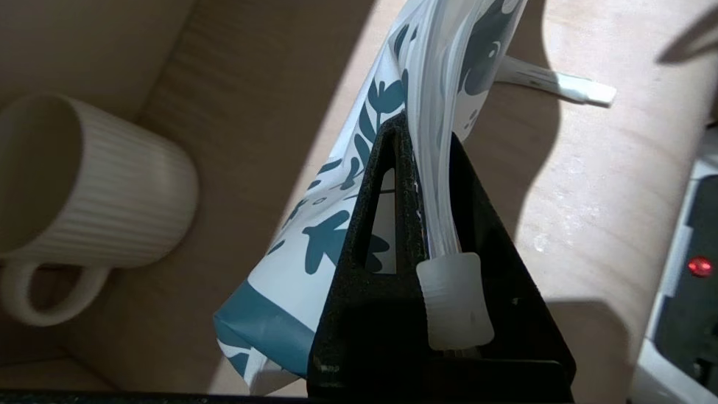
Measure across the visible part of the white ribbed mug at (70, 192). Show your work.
Physical size ~ 11.1 cm
Edge pixels: (11, 104), (120, 267)
Size in the image = sqrt((120 - 11)**2 + (267 - 104)**2) = 196 px
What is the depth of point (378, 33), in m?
0.317
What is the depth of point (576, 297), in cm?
24.0
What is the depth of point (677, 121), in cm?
24.8
